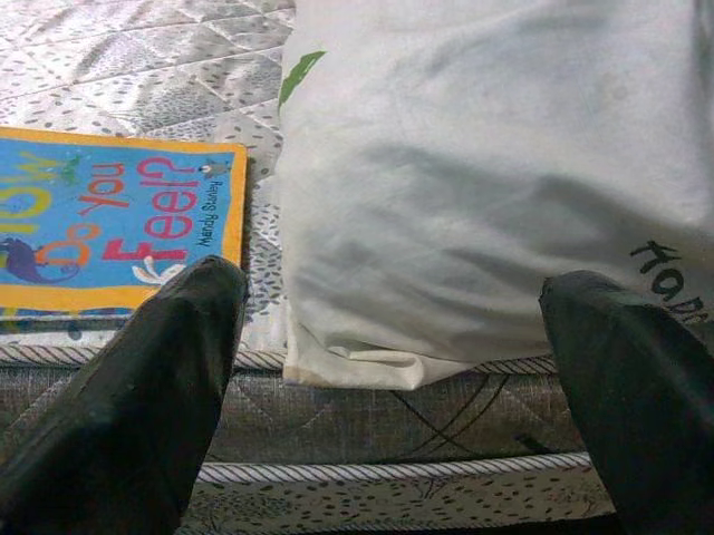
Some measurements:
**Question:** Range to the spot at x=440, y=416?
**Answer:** 24.0 cm

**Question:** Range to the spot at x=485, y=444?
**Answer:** 25.5 cm

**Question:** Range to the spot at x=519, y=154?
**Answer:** 17.8 cm

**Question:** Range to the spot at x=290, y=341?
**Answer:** 22.4 cm

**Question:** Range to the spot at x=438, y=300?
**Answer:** 20.2 cm

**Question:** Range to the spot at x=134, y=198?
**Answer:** 30.1 cm

